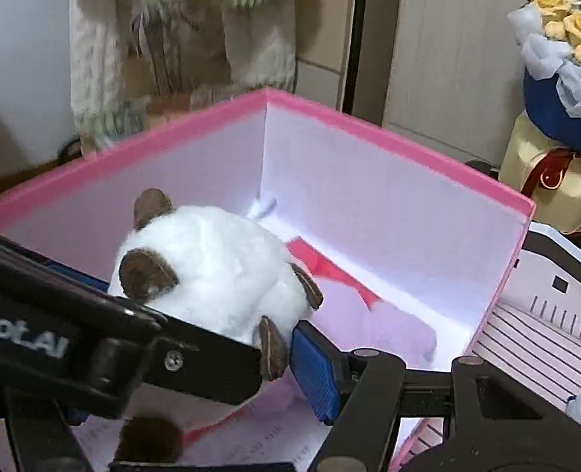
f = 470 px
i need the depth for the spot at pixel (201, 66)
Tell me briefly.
Roughly 136.3 cm from the viewpoint.

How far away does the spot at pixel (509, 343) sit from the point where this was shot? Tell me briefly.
32.1 cm or so.

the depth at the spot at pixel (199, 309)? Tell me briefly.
Close to 13.7 cm.

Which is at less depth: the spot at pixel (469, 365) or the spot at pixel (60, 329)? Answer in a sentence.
The spot at pixel (60, 329) is closer.

